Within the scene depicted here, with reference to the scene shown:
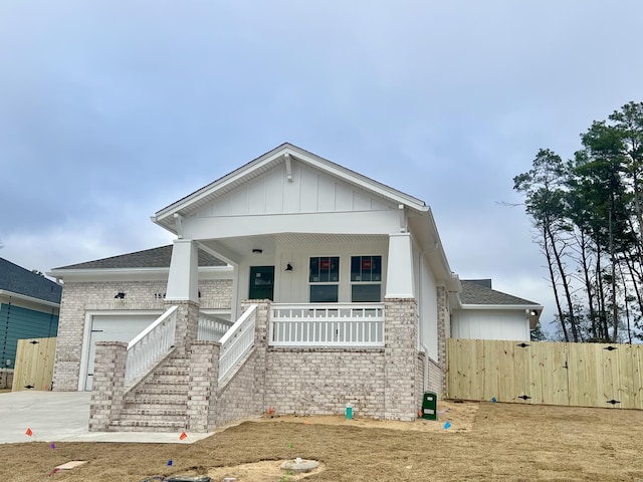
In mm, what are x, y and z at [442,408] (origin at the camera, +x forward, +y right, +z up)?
(13898, 2832, -3913)

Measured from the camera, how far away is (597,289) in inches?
1169

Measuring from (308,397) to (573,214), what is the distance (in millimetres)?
22771

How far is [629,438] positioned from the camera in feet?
31.5

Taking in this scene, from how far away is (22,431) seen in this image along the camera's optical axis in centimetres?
984

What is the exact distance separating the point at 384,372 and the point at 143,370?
4558mm

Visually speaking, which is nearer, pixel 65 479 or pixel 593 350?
pixel 65 479

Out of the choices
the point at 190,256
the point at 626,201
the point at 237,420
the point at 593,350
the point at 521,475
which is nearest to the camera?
the point at 521,475

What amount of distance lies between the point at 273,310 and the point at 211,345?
2.86m

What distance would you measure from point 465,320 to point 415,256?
9.80 metres

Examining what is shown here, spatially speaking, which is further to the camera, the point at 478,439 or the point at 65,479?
the point at 478,439

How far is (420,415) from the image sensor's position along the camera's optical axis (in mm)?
12156

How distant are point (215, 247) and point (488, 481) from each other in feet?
29.8

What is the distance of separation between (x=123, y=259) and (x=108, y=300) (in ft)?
4.98

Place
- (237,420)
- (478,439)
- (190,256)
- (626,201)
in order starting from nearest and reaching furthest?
(478,439) < (237,420) < (190,256) < (626,201)

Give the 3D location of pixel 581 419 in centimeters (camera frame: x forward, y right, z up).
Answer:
(1272, 556, -382)

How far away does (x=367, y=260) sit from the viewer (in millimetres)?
14055

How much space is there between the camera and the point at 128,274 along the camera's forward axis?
18578mm

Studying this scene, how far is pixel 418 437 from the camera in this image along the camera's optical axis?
30.3 ft

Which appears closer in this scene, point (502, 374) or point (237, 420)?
point (237, 420)

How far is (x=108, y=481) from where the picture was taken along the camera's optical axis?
20.9 feet

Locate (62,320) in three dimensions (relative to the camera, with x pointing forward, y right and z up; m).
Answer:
(18.78, -8.18, -2.52)

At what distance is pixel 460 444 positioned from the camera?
28.2 feet
